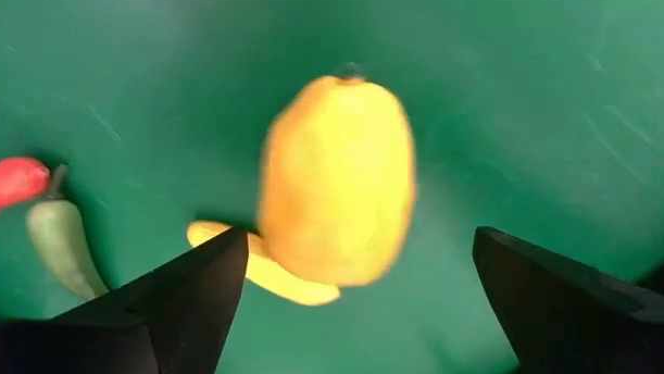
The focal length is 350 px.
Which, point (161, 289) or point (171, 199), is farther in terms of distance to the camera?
point (171, 199)

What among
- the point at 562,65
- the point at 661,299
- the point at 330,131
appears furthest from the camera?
the point at 562,65

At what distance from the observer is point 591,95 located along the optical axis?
0.13m

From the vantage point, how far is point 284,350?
0.18 metres

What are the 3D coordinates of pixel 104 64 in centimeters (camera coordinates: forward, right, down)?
(12.3, -7.9, -4.3)

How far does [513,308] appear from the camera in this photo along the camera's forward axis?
9.1 cm

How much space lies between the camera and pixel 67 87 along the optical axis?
125mm

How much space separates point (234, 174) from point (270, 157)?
0.03 metres

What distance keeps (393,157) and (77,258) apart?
13.1 centimetres

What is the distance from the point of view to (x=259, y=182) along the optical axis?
0.14 meters

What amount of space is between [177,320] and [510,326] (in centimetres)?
8.2

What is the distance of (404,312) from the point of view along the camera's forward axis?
0.17m

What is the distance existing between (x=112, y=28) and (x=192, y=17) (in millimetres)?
28

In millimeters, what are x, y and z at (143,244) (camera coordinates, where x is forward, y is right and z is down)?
(151, -80, 24)

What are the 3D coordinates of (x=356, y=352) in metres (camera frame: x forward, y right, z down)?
(0.177, 0.013, 0.083)

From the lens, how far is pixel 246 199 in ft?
0.47

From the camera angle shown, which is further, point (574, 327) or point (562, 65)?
point (562, 65)

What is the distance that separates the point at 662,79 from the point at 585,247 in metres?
0.07

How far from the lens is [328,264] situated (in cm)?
11.6

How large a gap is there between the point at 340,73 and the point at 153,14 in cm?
6.5

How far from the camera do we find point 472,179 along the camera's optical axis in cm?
14.1

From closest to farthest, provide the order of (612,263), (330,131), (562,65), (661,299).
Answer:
1. (661,299)
2. (330,131)
3. (562,65)
4. (612,263)

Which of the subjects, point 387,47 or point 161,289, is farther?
point 387,47
